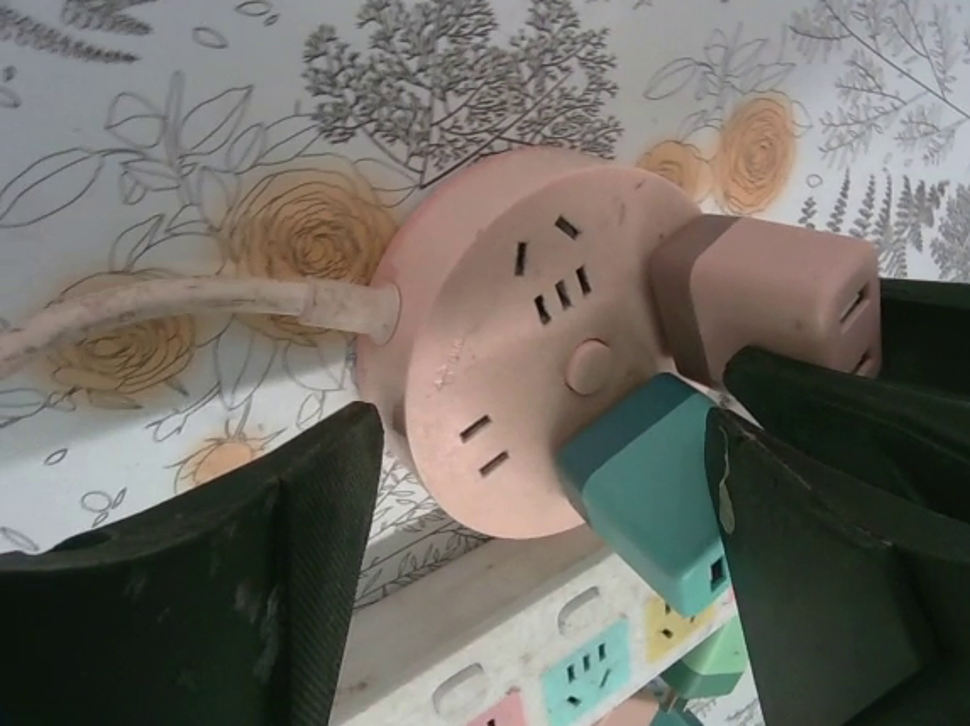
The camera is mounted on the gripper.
> Which side border of the image, right or left, has less space between it and the teal plug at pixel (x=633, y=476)?
Right
> If the photo were rotated 90 degrees clockwise, which would be further left: the teal plug or the socket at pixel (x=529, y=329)?
The teal plug
> If the teal plug were nudged toward the picture's centre line, which way would it travel, left or right?
Left
